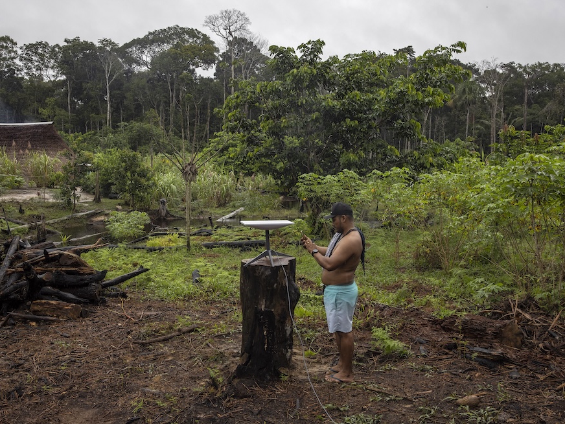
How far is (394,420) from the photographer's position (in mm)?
3040

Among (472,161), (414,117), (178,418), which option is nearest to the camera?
(178,418)

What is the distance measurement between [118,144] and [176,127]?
10852 millimetres

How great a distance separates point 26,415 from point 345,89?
9.72 meters

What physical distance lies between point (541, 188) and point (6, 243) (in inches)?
276

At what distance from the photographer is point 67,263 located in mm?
5874

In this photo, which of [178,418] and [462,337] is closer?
[178,418]

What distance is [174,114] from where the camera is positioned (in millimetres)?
39438

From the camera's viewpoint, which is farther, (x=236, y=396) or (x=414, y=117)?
(x=414, y=117)

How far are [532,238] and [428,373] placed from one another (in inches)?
151

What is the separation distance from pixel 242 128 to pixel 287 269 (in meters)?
8.55

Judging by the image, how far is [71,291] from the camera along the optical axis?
18.6 ft

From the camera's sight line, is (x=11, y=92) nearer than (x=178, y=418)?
No

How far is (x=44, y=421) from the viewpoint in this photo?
3.09 m

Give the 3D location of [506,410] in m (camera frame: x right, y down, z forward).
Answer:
(1.63, 1.44, 3.10)

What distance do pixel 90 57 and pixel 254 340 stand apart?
147 feet

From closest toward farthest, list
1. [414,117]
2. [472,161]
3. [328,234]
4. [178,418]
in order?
[178,418]
[472,161]
[328,234]
[414,117]

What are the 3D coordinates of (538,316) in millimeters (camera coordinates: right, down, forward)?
(2854, 1158, 4740)

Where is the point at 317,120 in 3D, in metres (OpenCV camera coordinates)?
(0.88, -2.32, 10.88)

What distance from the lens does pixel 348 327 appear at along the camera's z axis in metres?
3.54

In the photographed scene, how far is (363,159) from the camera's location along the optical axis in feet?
37.2

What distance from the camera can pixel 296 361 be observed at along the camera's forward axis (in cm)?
401

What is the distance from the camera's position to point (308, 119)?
10.9 meters
